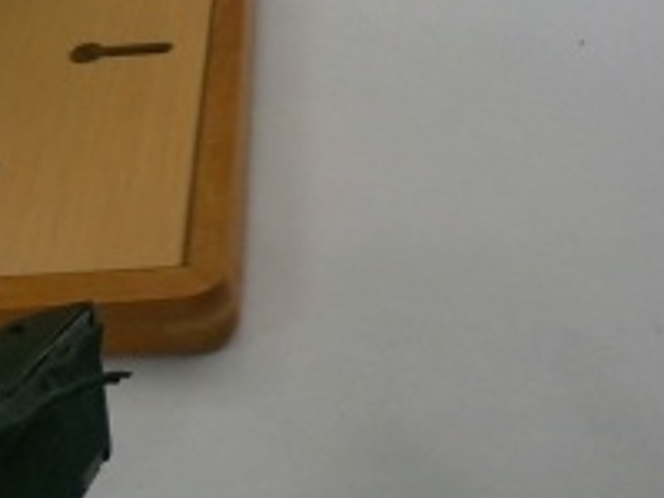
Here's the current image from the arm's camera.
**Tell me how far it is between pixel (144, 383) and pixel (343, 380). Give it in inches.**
1.7 inches

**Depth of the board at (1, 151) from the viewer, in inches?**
6.9 inches

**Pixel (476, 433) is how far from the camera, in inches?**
5.7 inches

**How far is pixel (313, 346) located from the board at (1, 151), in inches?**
3.5 inches

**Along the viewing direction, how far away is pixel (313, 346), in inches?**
6.3 inches

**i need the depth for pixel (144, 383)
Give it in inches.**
6.1 inches

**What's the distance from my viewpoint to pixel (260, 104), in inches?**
8.7 inches

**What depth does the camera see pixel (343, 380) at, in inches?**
6.0 inches

